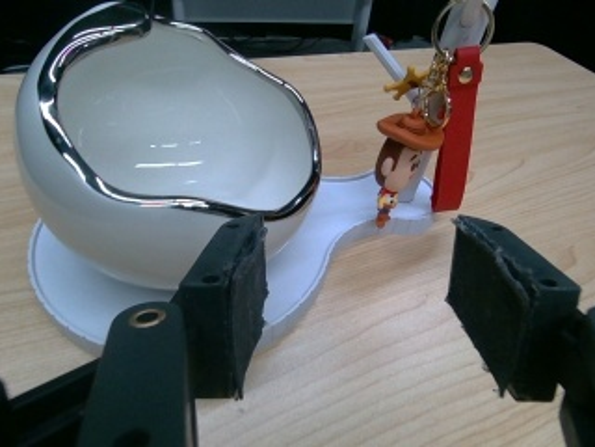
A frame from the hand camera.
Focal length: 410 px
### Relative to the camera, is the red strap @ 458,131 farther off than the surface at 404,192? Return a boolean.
False

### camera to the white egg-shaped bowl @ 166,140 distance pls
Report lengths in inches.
9in

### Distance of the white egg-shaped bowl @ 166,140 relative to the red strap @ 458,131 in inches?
7in

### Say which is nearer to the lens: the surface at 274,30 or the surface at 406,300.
The surface at 406,300

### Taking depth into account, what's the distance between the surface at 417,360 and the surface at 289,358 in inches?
3in

